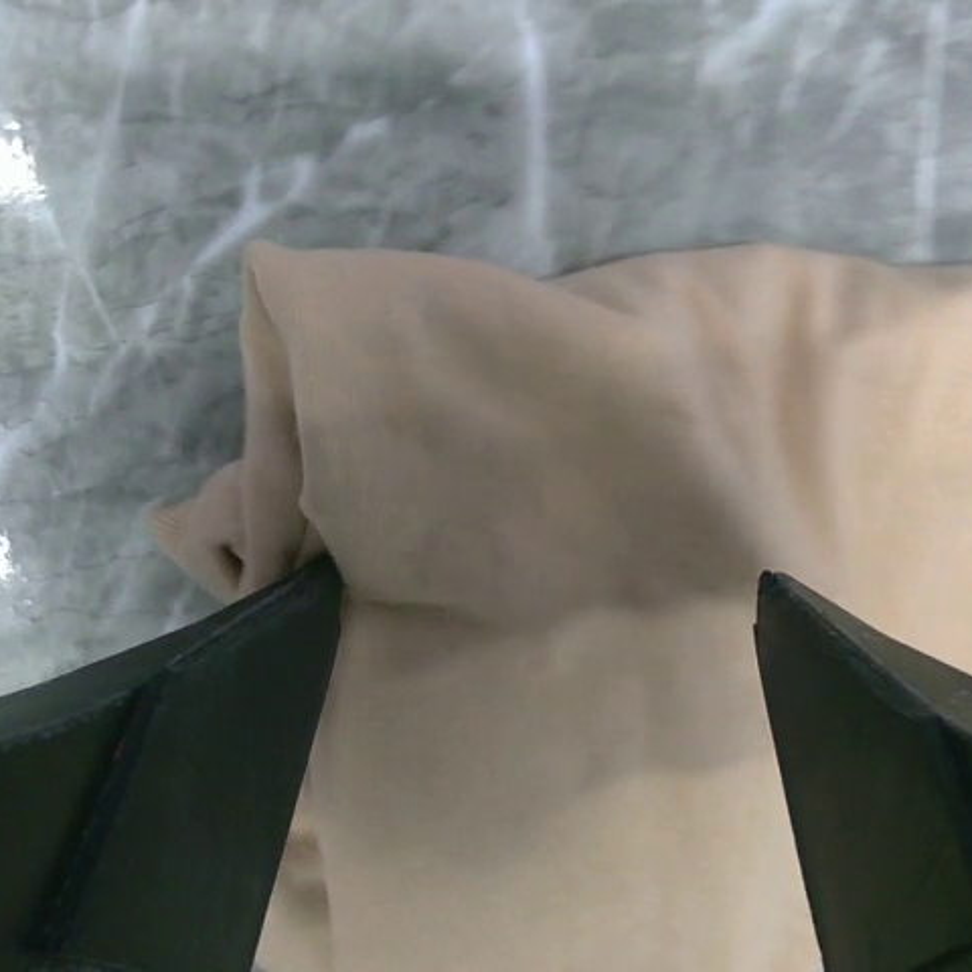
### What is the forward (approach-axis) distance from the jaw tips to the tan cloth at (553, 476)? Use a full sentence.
For the fingertips to be even with the tan cloth at (553, 476), the arm must advance 0.021 meters.

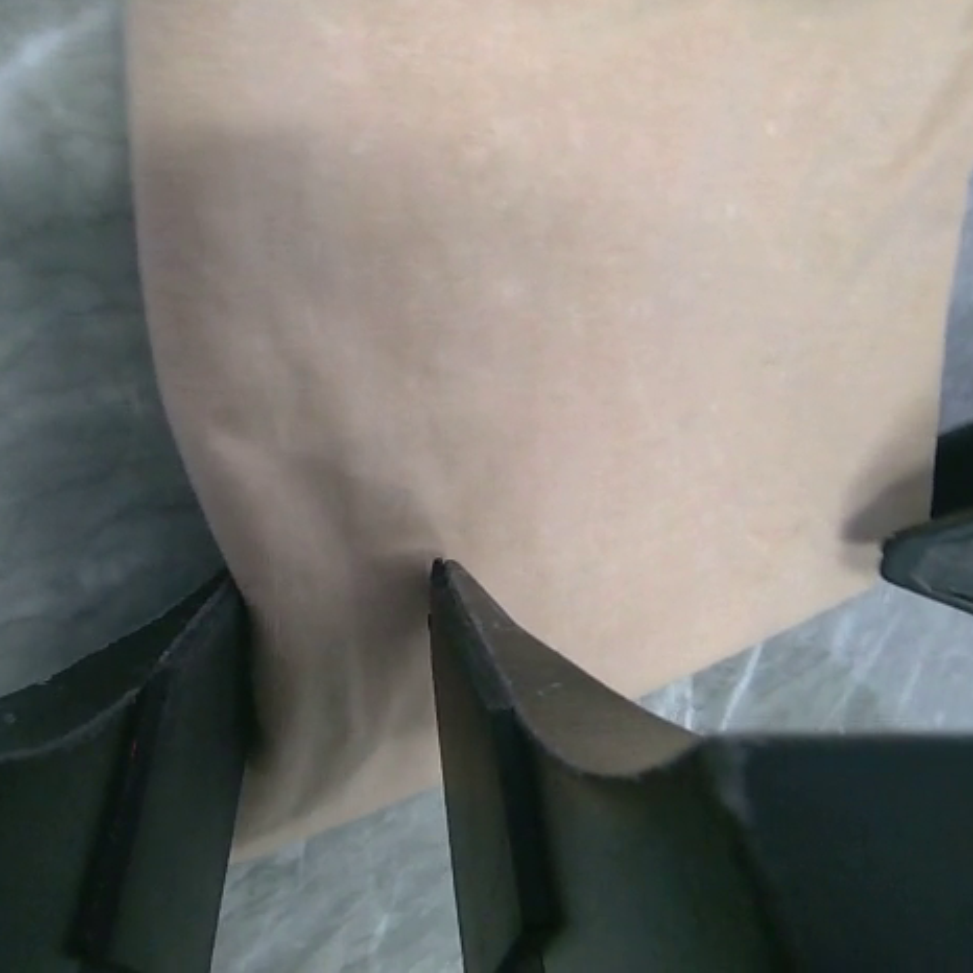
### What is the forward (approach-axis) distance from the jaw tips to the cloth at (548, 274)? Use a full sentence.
For the fingertips to be even with the cloth at (548, 274), the arm must advance 0.053 meters.

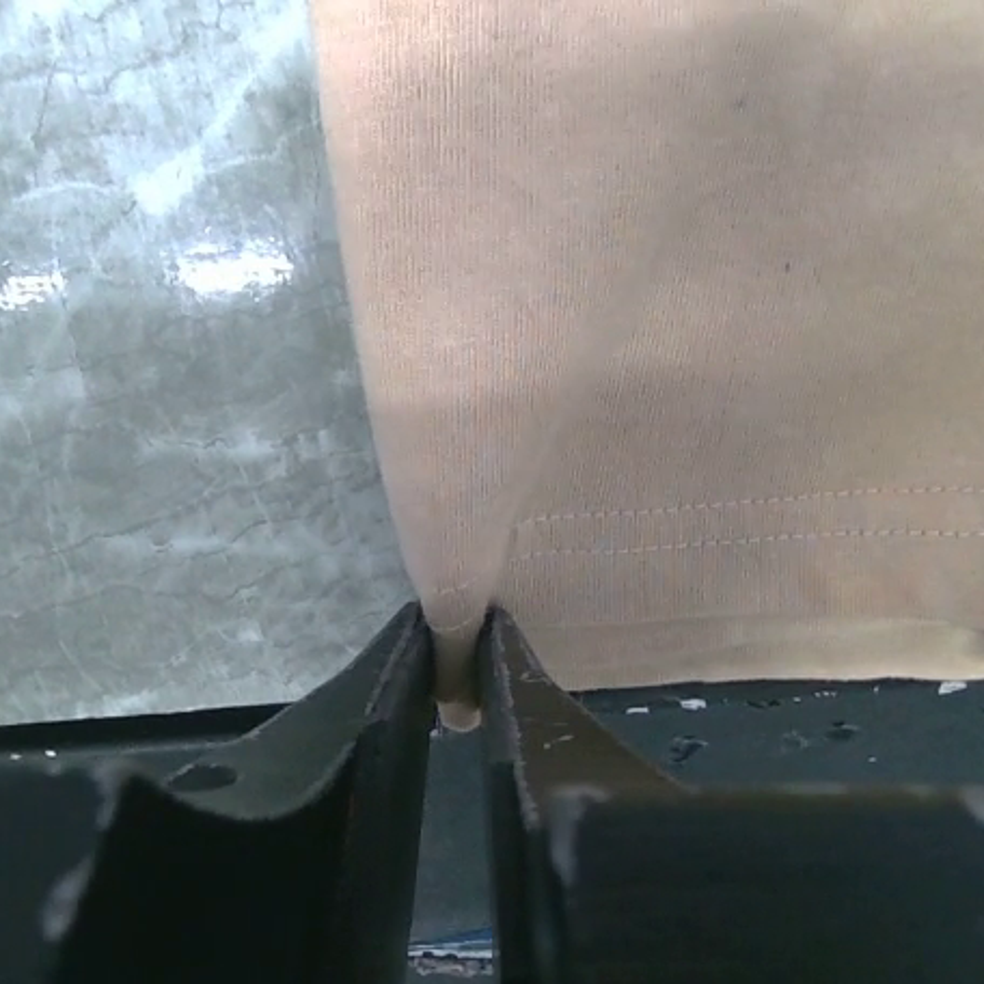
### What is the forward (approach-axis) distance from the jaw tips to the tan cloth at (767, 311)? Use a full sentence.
For the fingertips to be even with the tan cloth at (767, 311), the arm must advance 0.022 meters.

